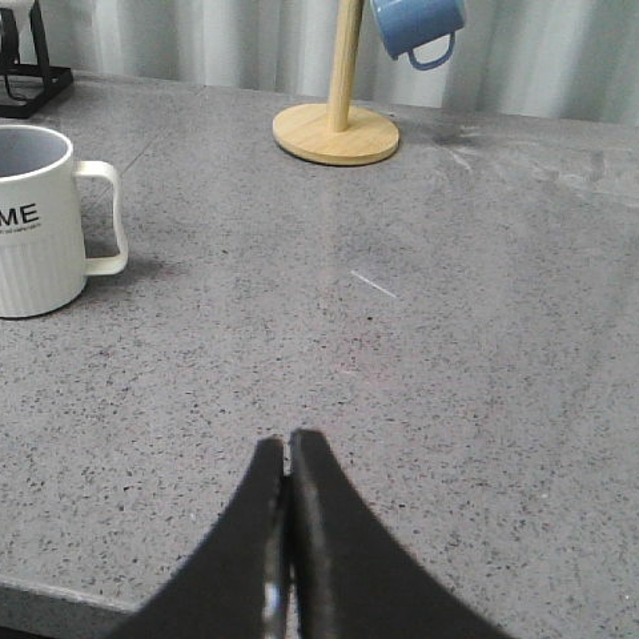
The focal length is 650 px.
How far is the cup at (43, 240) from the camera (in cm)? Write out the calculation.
Physical span ~ 11.6 cm
Edges: (3, 124), (65, 304)
Span in the image = sqrt((65 - 3)**2 + (304 - 124)**2) = 190 px
Depth = focal length * physical span / span in the image = 650 * 11.6 / 190 = 39.7 cm
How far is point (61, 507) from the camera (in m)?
0.304
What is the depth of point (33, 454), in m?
0.328
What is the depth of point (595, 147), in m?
0.673
